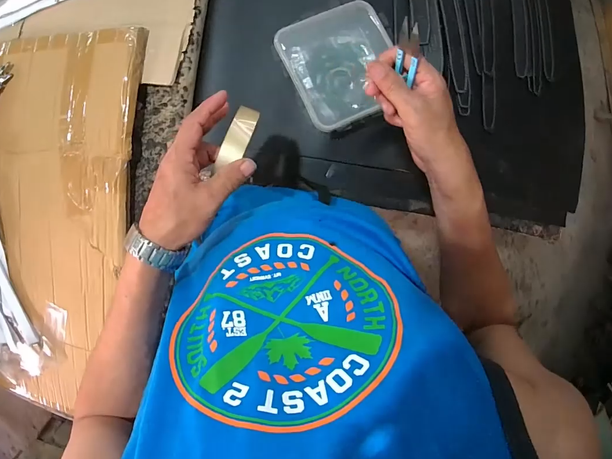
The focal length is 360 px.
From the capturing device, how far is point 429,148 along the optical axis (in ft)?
1.01

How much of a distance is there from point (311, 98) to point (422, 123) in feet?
0.75

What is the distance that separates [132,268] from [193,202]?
84 mm

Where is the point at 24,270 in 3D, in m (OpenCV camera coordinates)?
(-0.506, 0.084, 0.500)

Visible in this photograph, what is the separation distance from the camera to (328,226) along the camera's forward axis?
359 mm

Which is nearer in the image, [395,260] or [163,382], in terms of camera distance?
[163,382]

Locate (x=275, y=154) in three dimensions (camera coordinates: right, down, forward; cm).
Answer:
(-4.6, -11.5, 54.0)

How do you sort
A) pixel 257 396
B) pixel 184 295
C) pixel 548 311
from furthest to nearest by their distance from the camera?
pixel 548 311, pixel 184 295, pixel 257 396

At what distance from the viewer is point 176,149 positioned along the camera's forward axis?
297 mm

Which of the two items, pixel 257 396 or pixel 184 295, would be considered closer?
pixel 257 396

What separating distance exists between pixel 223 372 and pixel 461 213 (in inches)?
10.01

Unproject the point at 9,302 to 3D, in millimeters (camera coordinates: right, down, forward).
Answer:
(-548, 152, 492)

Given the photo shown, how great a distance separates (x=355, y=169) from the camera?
574 mm

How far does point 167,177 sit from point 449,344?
0.881 ft

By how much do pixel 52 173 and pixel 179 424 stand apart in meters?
0.48

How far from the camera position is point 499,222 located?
60.0cm

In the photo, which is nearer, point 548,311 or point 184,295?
point 184,295

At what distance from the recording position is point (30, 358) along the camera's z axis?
52.3 cm

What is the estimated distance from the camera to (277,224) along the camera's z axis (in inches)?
14.39

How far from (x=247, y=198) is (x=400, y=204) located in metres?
0.25

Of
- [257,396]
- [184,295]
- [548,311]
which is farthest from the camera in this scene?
[548,311]

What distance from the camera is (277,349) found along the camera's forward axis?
0.25 m

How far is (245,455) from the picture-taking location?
0.572ft
